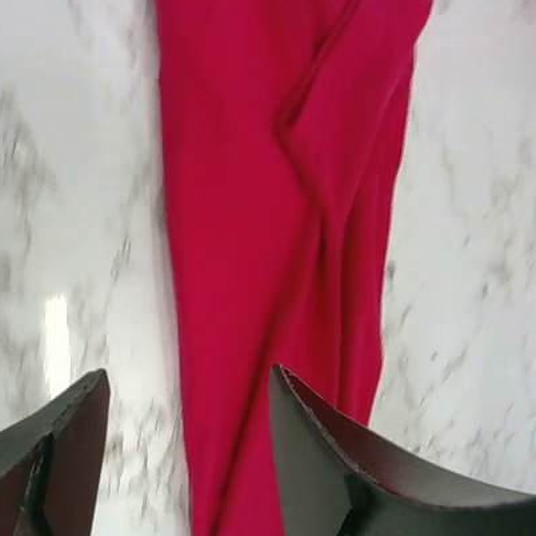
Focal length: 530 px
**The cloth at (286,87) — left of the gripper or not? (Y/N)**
N

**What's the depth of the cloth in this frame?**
about 28.9 cm

